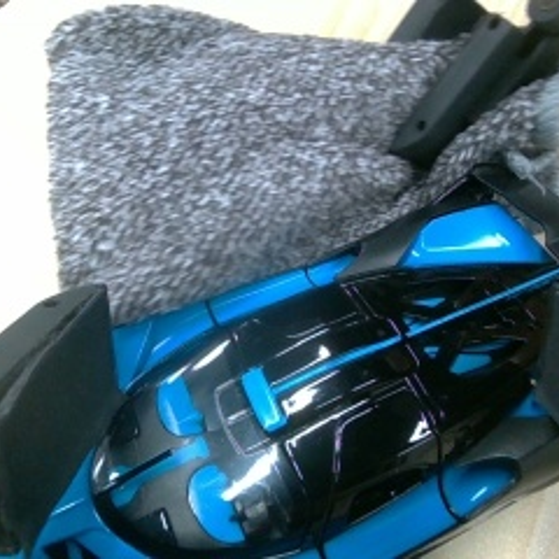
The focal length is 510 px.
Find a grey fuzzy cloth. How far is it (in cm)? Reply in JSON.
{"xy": [227, 171], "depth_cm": 11.2}
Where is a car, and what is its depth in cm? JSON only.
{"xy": [334, 425], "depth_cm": 8.6}
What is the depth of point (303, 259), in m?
0.12
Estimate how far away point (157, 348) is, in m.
0.10
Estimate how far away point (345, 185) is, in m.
0.12
